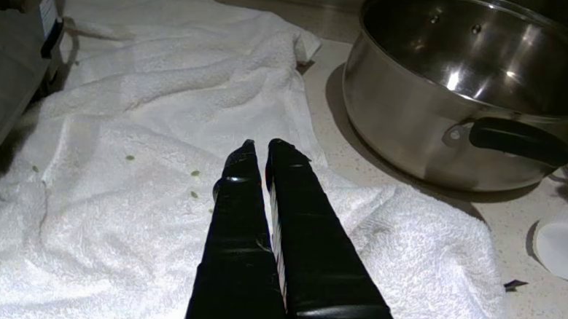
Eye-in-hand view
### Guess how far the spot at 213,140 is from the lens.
~46.8 centimeters

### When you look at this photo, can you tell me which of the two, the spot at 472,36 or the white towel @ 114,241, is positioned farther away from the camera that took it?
the spot at 472,36

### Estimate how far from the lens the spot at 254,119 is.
~50.9 centimeters

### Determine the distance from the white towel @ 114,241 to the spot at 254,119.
~21.3 centimeters

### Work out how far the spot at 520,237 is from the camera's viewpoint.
~47.7 centimeters

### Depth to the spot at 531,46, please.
~58.1 centimeters

